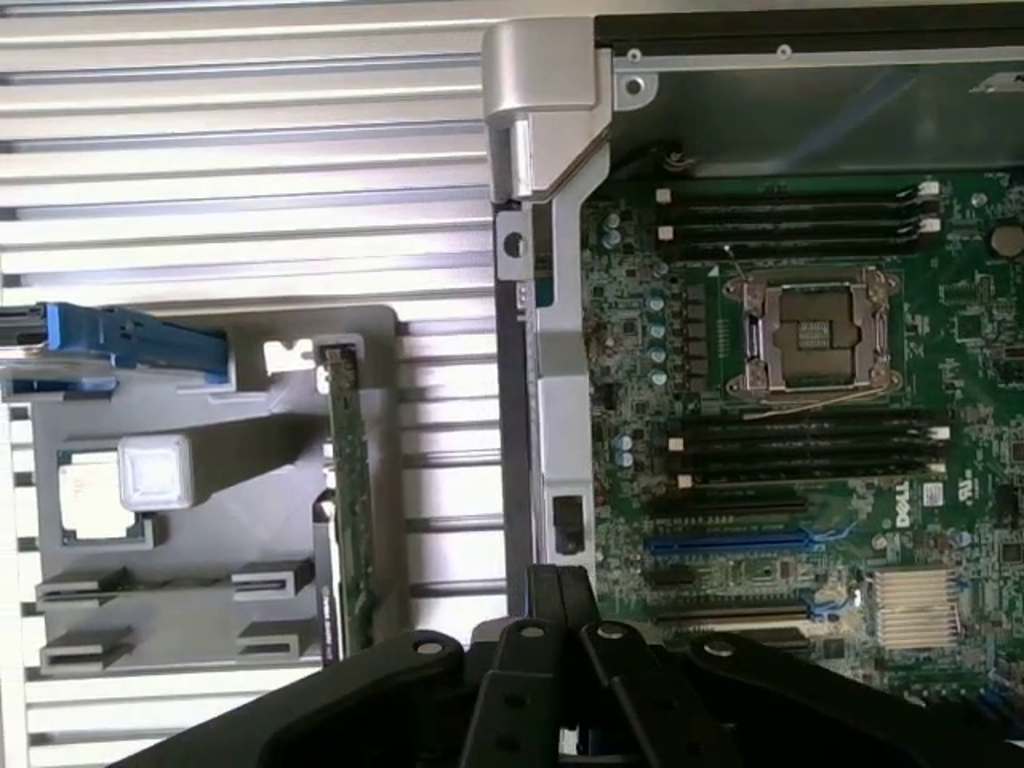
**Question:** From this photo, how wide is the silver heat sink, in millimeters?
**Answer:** roughly 46 mm

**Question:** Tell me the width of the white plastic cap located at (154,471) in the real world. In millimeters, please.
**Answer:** roughly 26 mm

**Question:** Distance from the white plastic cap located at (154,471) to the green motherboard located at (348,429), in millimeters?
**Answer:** roughly 98 mm

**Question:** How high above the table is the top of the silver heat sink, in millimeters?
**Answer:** roughly 24 mm

